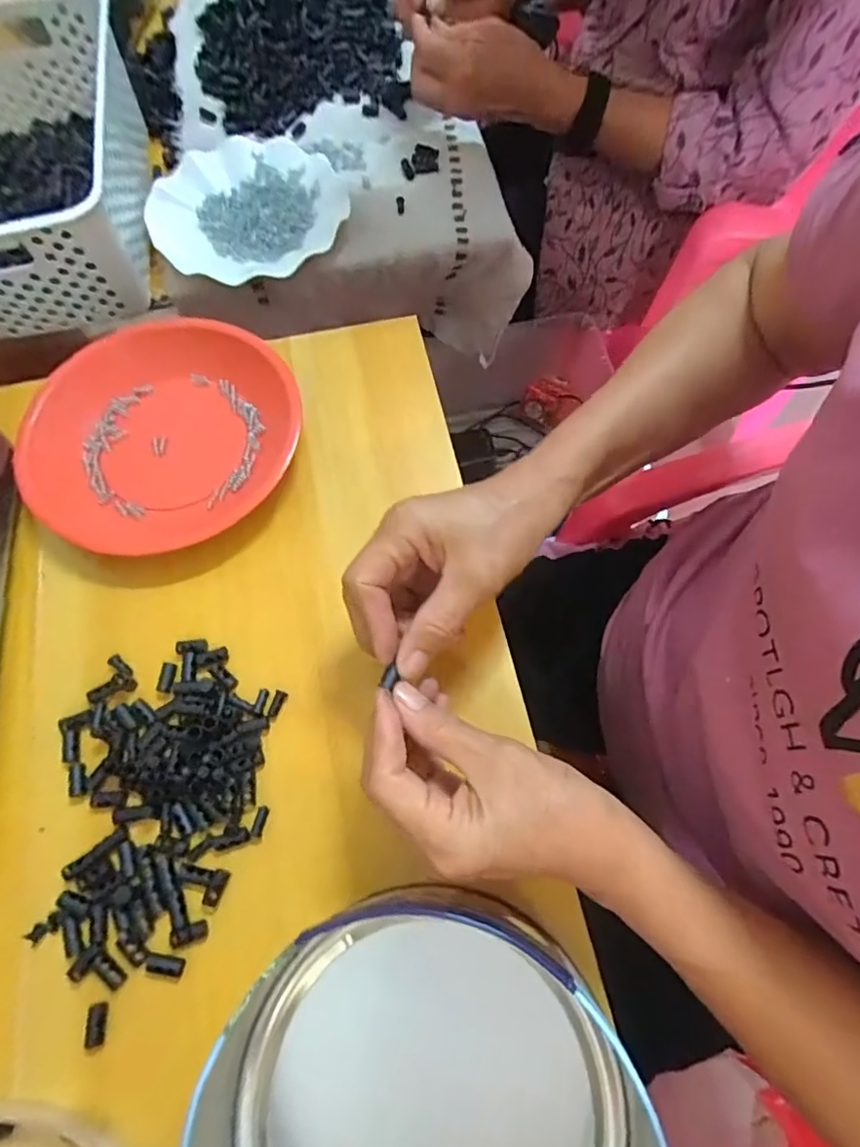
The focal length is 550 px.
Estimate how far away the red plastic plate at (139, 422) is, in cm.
40.4
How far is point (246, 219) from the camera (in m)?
0.527
